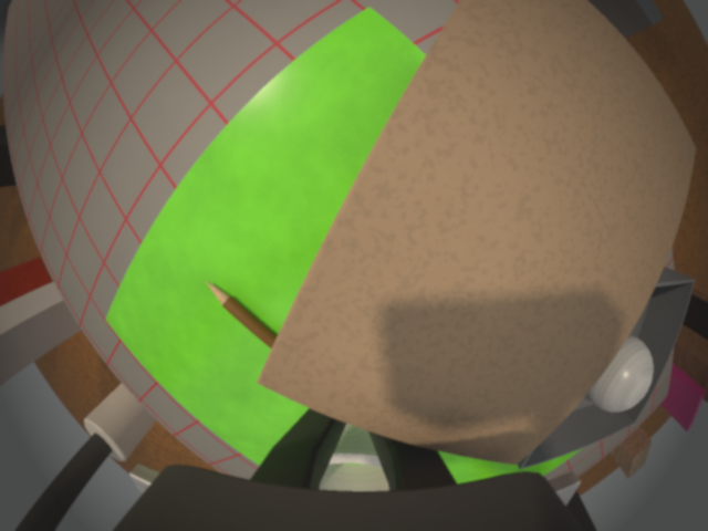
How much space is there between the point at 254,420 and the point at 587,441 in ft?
0.956

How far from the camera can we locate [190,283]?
0.538 ft

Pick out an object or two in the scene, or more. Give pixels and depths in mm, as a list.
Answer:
- ball (624, 377): 112 mm
- box (492, 237): 50 mm
- pen (245, 316): 159 mm

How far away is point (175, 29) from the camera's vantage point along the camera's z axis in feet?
0.376

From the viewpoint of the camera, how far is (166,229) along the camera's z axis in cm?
15.5

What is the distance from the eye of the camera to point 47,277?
1.256 metres

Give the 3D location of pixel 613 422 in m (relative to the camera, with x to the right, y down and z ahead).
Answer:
(0.248, 0.150, 0.147)

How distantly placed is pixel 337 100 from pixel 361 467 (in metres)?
0.281

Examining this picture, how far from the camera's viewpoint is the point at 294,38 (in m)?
0.120

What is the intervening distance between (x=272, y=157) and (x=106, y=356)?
0.893ft

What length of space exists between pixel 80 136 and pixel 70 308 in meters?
0.182

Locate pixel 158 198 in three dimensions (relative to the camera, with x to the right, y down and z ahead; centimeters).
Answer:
(-13.2, -4.5, 14.9)

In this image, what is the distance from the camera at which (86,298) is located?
7.00 inches

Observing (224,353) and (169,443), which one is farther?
(169,443)

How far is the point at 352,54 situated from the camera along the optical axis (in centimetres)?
12.2

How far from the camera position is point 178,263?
0.527 ft

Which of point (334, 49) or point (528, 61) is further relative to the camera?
point (334, 49)

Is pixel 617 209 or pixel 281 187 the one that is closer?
pixel 617 209
